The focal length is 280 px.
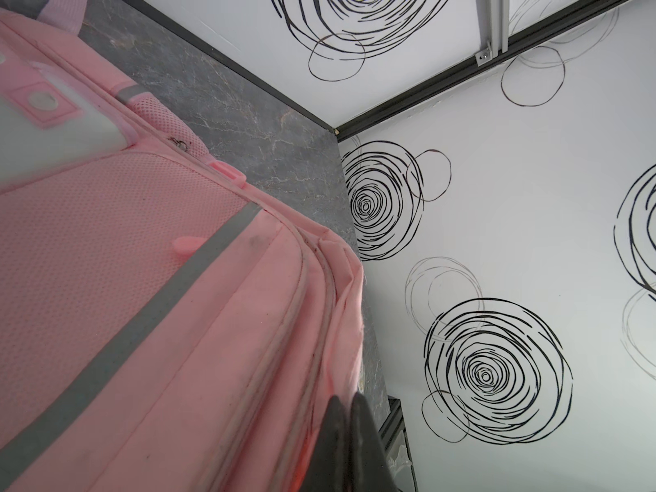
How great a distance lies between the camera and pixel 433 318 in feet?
2.254

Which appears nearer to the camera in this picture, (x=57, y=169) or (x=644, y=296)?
(x=57, y=169)

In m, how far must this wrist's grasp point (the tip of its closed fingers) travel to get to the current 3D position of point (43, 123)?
0.260

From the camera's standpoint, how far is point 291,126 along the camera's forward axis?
59.7 centimetres

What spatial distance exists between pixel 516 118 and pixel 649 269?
0.378 meters

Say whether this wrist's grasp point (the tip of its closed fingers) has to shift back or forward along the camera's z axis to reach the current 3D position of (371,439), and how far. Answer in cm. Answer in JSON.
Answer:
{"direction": "back", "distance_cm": 2.4}

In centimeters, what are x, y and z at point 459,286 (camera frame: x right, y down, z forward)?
(32.6, 9.5, 65.3)

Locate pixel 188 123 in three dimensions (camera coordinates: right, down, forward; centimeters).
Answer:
(-18.8, -15.5, 39.1)

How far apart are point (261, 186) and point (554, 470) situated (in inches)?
32.24

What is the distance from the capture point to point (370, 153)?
2.568ft

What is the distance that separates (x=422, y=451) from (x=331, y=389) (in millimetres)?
801

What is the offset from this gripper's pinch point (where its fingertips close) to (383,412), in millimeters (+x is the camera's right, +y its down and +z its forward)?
(132, 329, 563)

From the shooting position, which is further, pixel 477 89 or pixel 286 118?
pixel 477 89

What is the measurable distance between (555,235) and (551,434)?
1.328 feet

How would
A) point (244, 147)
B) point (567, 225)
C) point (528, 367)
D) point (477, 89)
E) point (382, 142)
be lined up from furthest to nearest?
point (382, 142)
point (477, 89)
point (528, 367)
point (567, 225)
point (244, 147)

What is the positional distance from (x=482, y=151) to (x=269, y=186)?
19.62 inches

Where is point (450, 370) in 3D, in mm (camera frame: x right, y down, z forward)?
(311, 293, 664)

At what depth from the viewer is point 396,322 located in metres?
0.742

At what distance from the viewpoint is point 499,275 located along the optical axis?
0.606m

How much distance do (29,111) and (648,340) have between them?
886 millimetres

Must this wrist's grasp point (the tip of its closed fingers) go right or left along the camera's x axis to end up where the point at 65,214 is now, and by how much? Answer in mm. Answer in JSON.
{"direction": "left", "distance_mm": 167}

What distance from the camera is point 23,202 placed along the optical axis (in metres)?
0.175

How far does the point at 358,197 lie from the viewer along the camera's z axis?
0.804m

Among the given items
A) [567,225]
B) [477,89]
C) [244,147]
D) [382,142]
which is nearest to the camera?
[244,147]

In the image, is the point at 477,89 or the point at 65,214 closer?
the point at 65,214

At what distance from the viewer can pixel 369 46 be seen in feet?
1.794

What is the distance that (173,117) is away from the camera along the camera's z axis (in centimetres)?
27.1
